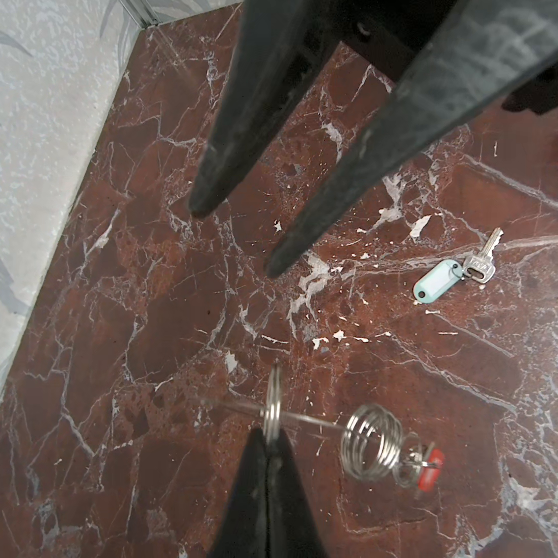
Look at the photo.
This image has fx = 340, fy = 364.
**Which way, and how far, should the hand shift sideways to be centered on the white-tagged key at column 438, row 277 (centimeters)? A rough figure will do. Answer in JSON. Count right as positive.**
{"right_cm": 16}

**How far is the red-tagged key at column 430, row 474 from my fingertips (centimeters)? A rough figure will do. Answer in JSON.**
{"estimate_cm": 25}

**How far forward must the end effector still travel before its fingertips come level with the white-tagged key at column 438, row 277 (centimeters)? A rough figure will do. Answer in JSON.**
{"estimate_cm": 22}

